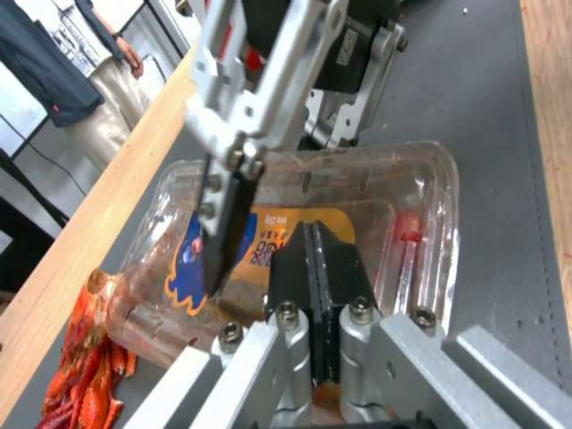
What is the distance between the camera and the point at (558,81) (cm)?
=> 14.1 centimeters
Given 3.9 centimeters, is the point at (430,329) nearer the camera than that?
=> nope
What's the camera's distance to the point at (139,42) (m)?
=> 2.923 meters
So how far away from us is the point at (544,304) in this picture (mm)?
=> 103 millimeters
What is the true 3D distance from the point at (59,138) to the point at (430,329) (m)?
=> 2.669 meters
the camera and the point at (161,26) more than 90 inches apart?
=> yep
